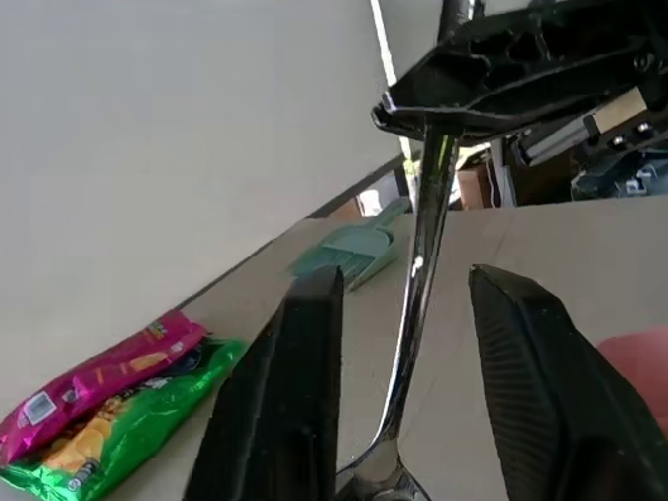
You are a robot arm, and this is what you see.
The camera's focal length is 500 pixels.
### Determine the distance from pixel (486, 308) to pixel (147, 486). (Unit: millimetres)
397 mm.

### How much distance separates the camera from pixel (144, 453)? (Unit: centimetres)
42.5 cm.

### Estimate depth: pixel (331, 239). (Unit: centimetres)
76.0 cm.

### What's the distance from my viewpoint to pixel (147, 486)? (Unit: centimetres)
39.9 cm.

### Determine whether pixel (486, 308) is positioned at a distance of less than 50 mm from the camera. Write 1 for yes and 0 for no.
0

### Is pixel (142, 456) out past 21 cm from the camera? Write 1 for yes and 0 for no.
1

